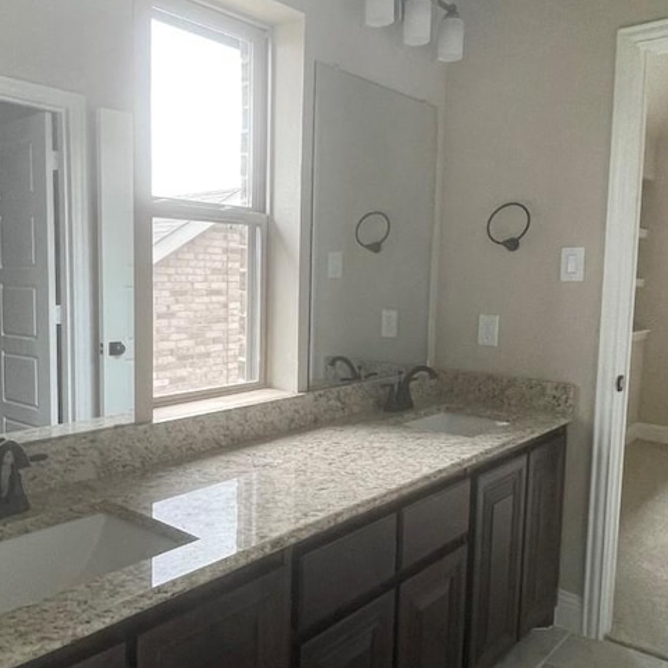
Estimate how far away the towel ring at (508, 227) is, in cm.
256.2
